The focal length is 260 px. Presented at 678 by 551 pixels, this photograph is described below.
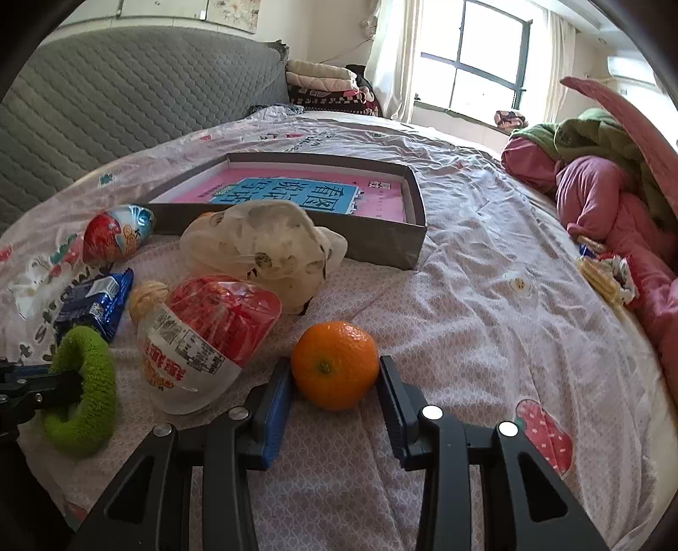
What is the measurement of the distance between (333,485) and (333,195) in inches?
11.41

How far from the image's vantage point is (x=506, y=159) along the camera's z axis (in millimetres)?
689

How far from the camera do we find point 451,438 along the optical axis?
6.3 centimetres

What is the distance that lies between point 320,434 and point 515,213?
17.27 inches

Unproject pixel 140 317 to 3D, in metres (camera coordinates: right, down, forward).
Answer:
(-0.119, 0.013, 0.126)

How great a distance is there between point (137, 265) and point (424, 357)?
8.97 inches

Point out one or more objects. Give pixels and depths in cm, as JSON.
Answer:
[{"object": "shallow box", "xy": [382, 241], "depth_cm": 19.0}]

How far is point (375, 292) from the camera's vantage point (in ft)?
0.566

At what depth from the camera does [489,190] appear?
1.398 ft

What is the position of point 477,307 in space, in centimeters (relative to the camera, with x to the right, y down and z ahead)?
(10.2, 0.8, 17.0)

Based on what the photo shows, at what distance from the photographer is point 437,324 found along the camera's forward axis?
0.508ft

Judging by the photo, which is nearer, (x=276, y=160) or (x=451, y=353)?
(x=451, y=353)

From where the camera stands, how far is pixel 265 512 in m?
0.073

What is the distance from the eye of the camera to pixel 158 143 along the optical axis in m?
0.653

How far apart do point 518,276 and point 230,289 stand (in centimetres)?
25.0

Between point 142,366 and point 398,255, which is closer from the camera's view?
point 142,366

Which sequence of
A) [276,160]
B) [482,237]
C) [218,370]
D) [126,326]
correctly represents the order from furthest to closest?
[276,160] > [482,237] > [126,326] > [218,370]

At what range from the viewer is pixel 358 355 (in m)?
0.103
